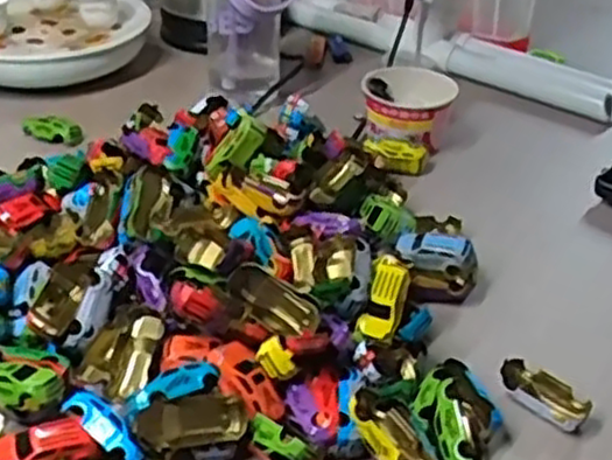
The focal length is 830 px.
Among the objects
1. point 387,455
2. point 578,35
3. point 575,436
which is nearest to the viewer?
point 387,455

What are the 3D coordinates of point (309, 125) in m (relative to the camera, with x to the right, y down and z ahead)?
(0.003, -0.102, 0.810)

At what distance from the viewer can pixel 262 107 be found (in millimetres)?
935

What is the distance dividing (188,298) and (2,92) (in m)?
0.52

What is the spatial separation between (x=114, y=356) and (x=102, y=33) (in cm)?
55.4

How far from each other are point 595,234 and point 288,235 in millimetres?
283

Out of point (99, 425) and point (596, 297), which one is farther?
point (596, 297)

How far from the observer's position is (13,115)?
90.7cm

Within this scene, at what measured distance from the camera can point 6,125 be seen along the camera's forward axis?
2.908 ft

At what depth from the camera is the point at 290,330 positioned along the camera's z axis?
54.9cm

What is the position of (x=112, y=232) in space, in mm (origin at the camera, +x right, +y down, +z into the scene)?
(-153, 2, 662)

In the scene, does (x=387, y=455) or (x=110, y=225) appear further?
(x=110, y=225)

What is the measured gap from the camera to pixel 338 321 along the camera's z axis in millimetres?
564

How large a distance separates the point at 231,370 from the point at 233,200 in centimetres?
18.6

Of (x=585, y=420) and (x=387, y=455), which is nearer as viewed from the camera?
(x=387, y=455)

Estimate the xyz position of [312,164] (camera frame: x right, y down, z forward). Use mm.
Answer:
(6, -60, 761)

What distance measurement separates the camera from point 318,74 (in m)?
1.02

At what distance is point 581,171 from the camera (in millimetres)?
788

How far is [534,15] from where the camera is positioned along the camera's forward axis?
1.00 meters

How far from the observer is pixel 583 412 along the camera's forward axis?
0.55 meters

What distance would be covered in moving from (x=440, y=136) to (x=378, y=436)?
1.304 feet

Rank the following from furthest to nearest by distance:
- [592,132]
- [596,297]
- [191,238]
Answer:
[592,132], [596,297], [191,238]

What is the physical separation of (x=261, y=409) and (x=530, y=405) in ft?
0.60
